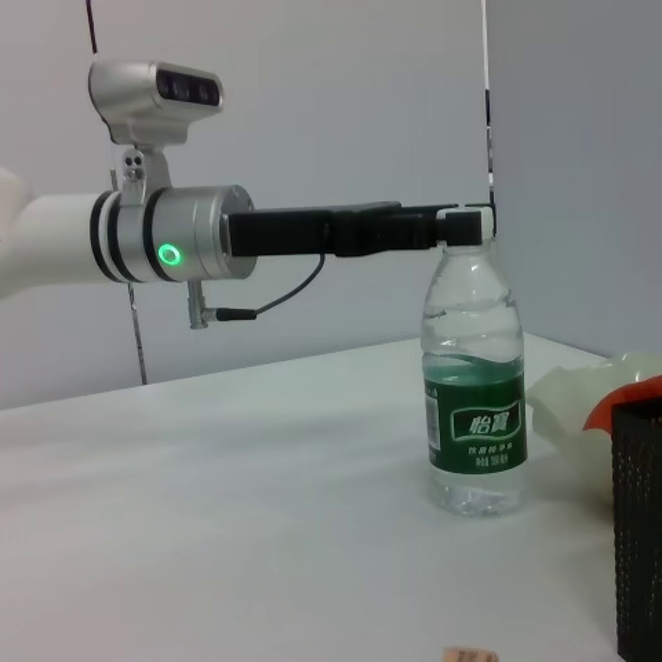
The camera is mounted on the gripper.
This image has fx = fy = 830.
Question: Relative to the bottle seen at (470, 327), is the camera's pointing error a leftward one?
Answer: Yes

Question: Does dragging the bottle seen at (470, 327) leftward take it away from the middle of the image?
Answer: No

